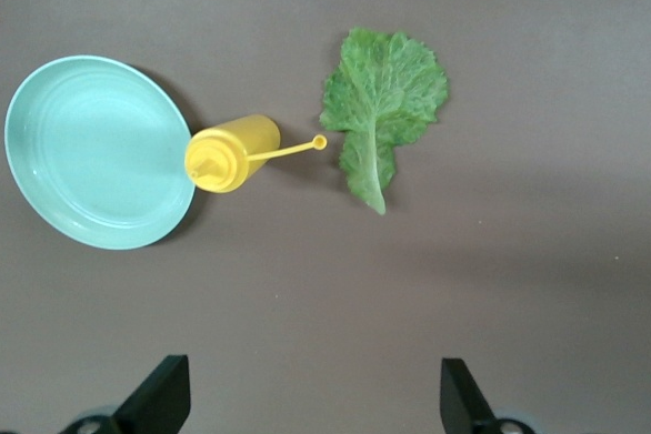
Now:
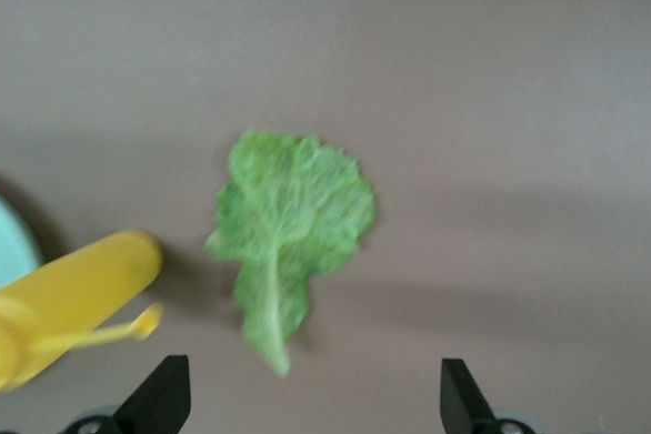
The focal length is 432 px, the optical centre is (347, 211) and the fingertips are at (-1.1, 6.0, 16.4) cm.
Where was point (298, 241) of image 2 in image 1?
[391, 115]
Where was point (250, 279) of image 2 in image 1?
[354, 144]
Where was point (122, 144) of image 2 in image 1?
[250, 45]
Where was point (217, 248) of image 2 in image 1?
[326, 123]
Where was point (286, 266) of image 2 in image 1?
[380, 136]
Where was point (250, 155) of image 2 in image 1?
[356, 47]
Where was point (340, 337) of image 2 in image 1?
[419, 193]
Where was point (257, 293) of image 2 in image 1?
[360, 154]
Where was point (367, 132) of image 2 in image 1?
[442, 29]
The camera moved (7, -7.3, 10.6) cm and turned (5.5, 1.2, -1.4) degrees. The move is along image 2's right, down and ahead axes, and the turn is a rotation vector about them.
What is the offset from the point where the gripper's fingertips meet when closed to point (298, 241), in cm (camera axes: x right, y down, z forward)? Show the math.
Match in image 1: (391, 115)
Lens distortion: small
With the camera's turn undone = (391, 115) rotated by (-5.5, -1.2, 1.4) degrees = (383, 159)
Shift in x = 383 - 298 = 85 px
Pixels from centre = 383 - 347 = 36 px
Depth = (focal length * move right - pixels from centre * move ahead) / shift = (432 * 7 - 36 * 10.6) / 85 = (3024 - 381.6) / 85 = 2642.4 / 85 = 31.1 cm
Right of the camera = (x - centre x) * depth / focal length = (298 - 347) * 31.1 / 432 = -3.5 cm
Down from the camera = (y - centre y) * depth / focal length = (241 - 211) * 31.1 / 432 = 2.2 cm
From the fingertips = (right, down, depth) - fingertips = (-3.5, 2.2, 31.1) - (-1.1, 6.0, 16.4) = (-2.4, -3.8, 14.7) cm
If I closed now, would that point be between the fingertips? no
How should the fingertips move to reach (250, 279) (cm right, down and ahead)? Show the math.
Match in image 1: (354, 144)
Lens distortion: small
With the camera's turn undone = (354, 144) rotated by (-5.5, -1.2, 1.4) degrees = (346, 186)
Shift in x = 346 - 250 = 96 px
Pixels from centre = 346 - 347 = -1 px
Depth = (focal length * move right - pixels from centre * move ahead) / shift = (432 * 7 - (-1) * 10.6) / 96 = (3024 - (-10.6)) / 96 = 3034.6 / 96 = 31.6 cm
Right of the camera = (x - centre x) * depth / focal length = (250 - 347) * 31.6 / 432 = -7.1 cm
Down from the camera = (y - centre y) * depth / focal length = (279 - 211) * 31.6 / 432 = 5.0 cm
From the fingertips = (right, down, depth) - fingertips = (-7.1, 5.0, 31.6) - (-1.1, 6.0, 16.4) = (-6.0, -1.0, 15.2) cm
If I closed now, would that point be between the fingertips? no
